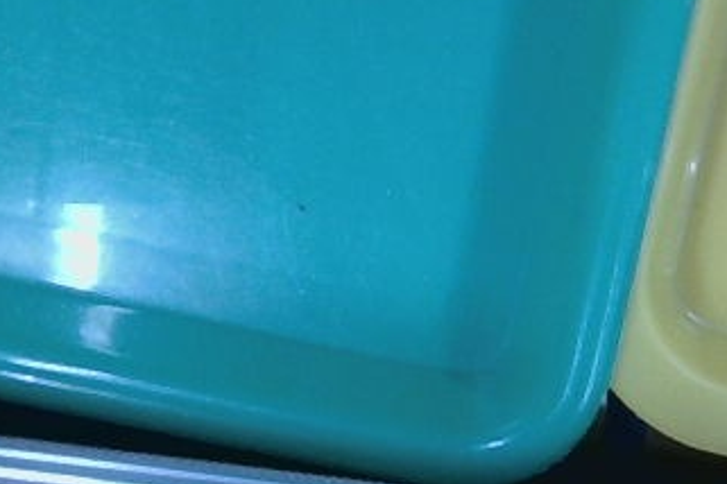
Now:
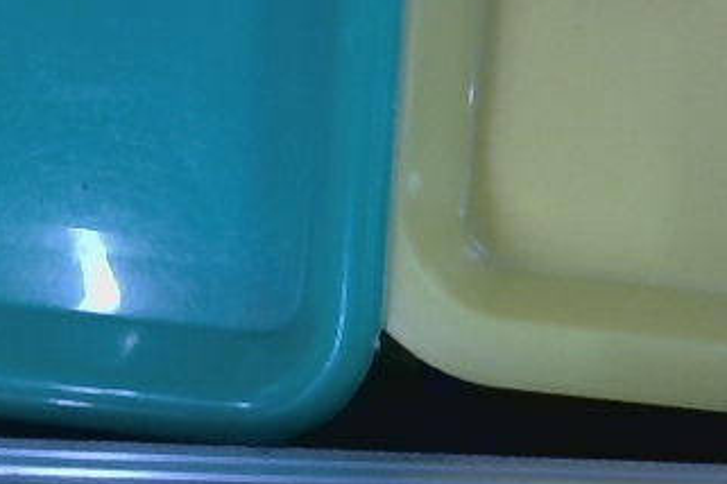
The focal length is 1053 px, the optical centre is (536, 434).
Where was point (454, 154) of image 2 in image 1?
[675, 216]
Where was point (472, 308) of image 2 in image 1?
[697, 373]
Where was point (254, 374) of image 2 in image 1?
[466, 416]
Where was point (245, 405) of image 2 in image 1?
[464, 448]
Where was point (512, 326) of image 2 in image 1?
out of view
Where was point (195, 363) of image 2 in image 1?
[402, 397]
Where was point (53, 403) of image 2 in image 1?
[264, 427]
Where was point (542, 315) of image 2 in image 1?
out of view
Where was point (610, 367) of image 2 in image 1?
out of view
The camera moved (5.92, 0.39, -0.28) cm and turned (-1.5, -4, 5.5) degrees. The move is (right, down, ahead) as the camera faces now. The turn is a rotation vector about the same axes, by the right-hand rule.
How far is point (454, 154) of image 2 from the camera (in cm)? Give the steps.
Match in image 1: (675, 216)
Lens distortion: small
Without the rotation = (675, 216) rotated by (1.5, 4, -5.5) degrees = (728, 168)
Parallax in x = 728 - 454 = 274 px
Pixels from centre = 728 - 536 = 192 px
Depth = (focal length · move right - pixels from centre · move ahead) / parallax = (1053 · 5.92 - 192 · (-0.28)) / 274 = (6233.76 - (-53.76)) / 274 = 6287.52 / 274 = 22.9 cm
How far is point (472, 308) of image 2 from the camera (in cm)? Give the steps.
Match in image 1: (697, 373)
Lens distortion: small
Without the rotation = (697, 373) rotated by (1.5, 4, -5.5) degrees = (765, 325)
Parallax in x = 765 - 472 = 293 px
Pixels from centre = 765 - 536 = 229 px
Depth = (focal length · move right - pixels from centre · move ahead) / parallax = (1053 · 5.92 - 229 · (-0.28)) / 293 = (6233.76 - (-64.12)) / 293 = 6297.88 / 293 = 21.5 cm
